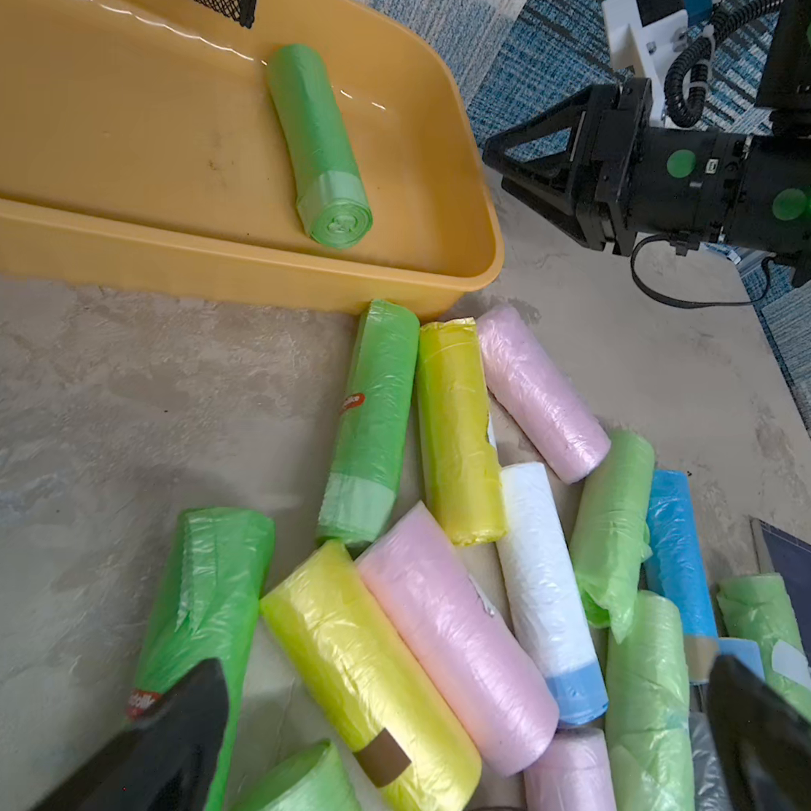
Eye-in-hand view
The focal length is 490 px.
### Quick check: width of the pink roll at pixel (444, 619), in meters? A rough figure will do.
0.05

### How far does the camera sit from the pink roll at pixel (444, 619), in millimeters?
248

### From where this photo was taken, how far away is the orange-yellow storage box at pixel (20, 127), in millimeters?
275

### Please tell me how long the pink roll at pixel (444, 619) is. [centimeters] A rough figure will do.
13

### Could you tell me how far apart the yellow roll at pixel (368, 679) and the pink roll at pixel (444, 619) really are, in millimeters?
45

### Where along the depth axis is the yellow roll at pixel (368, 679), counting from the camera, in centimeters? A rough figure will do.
22

